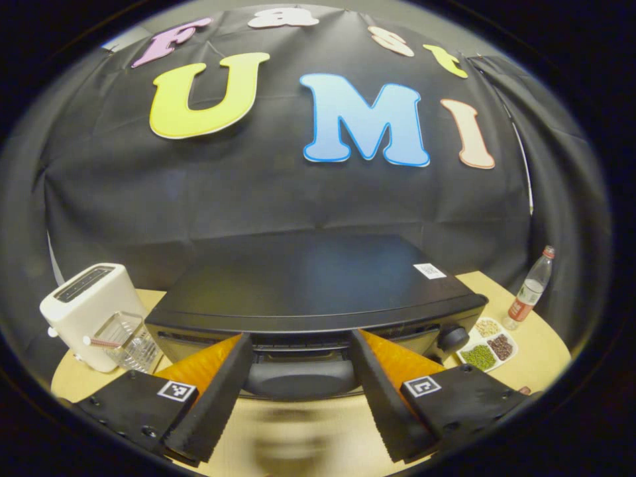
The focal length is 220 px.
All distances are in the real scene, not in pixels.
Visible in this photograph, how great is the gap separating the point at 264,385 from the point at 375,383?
0.263 ft

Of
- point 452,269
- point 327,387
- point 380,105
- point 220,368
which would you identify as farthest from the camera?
point 452,269

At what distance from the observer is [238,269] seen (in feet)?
0.842

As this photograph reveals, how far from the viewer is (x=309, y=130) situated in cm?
44.4

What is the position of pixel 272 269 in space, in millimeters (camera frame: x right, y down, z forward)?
(-56, 44, 256)

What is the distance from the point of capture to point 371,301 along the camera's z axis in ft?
0.620

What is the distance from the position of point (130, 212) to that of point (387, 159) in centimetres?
69.2

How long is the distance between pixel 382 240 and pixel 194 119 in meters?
0.521

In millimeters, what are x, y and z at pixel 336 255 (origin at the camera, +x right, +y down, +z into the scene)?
(27, 27, 304)

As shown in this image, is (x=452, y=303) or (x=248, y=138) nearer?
(x=452, y=303)

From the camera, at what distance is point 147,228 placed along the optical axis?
418mm

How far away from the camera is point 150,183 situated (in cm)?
38.7

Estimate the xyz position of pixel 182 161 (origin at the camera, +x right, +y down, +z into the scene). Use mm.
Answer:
(-313, -212, 396)

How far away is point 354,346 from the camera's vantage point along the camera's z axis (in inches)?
5.32

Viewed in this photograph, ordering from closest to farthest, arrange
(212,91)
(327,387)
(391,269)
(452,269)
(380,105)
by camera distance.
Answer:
(327,387)
(391,269)
(212,91)
(380,105)
(452,269)

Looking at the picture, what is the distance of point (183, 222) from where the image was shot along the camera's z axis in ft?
1.450

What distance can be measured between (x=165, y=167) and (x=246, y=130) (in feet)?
0.723

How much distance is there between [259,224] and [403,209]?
1.249 feet

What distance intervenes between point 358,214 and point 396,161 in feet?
0.627

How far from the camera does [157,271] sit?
46.9 cm

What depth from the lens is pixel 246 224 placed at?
1.585ft

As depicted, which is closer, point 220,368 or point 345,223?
point 220,368

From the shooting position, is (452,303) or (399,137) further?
(399,137)
